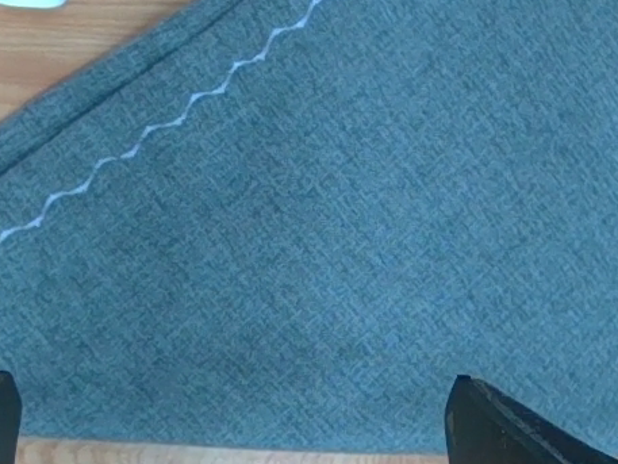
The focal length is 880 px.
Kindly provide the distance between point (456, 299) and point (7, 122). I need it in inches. About 7.9in
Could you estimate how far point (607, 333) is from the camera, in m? About 0.420m
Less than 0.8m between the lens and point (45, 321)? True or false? True
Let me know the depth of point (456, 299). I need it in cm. About 38.9cm
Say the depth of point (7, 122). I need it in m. About 0.317m
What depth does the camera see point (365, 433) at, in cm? About 37.0cm
